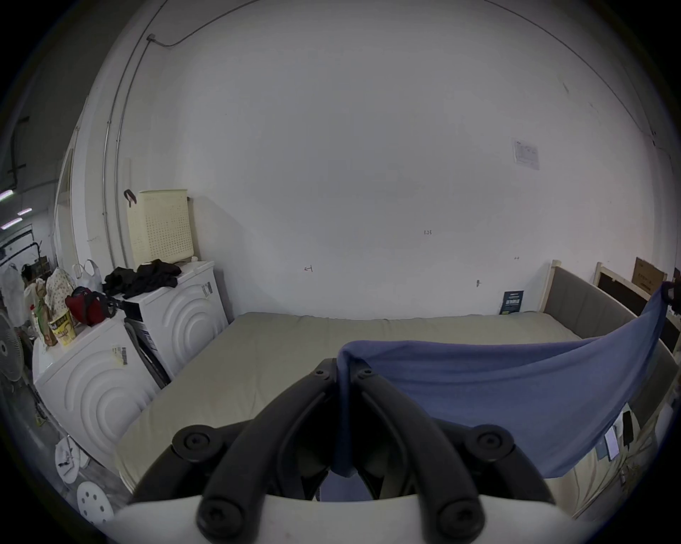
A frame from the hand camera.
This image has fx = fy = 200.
Is the spot at pixel (175, 344) in front of the spot at pixel (276, 172), as seen from the camera? Yes or no? -> Yes.
Is the spot at pixel (281, 361) set back farther from the camera than the spot at pixel (297, 287)? Yes or no? -> No.
please estimate depth for the spot at pixel (231, 243) -> 45.8 inches.
